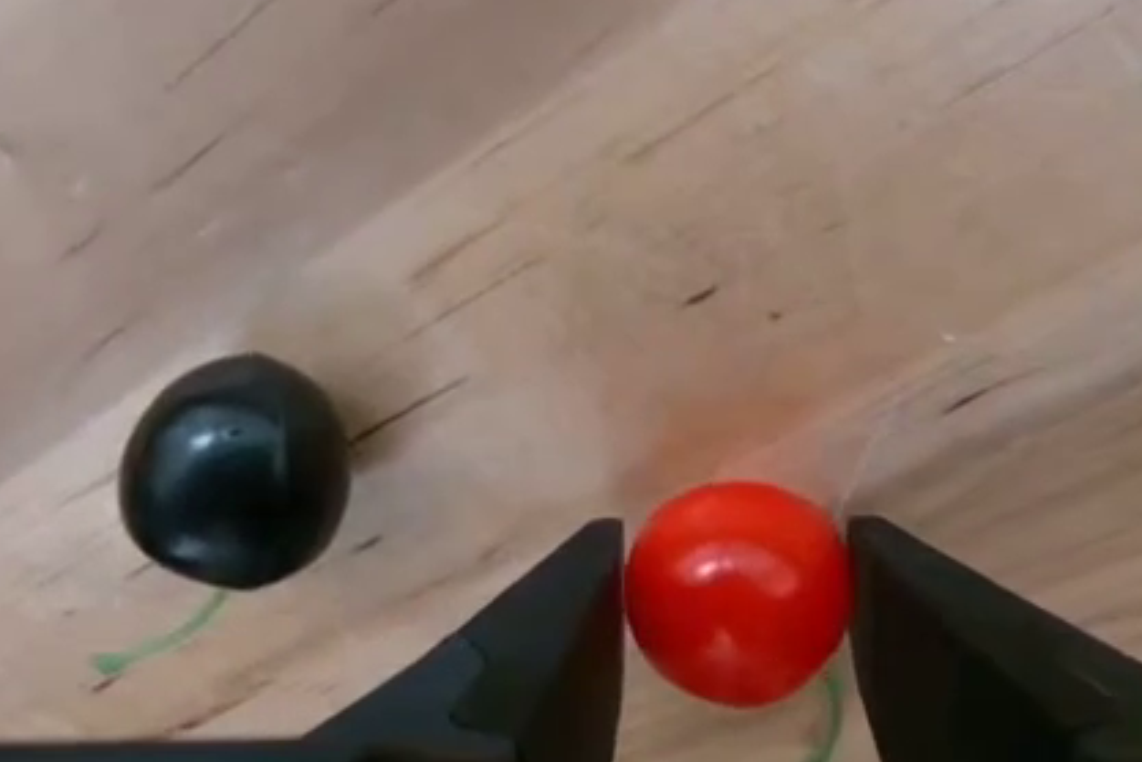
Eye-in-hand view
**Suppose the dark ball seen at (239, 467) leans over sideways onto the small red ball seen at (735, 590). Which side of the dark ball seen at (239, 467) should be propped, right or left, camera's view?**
Right

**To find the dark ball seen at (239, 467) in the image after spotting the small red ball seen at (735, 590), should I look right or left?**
Left

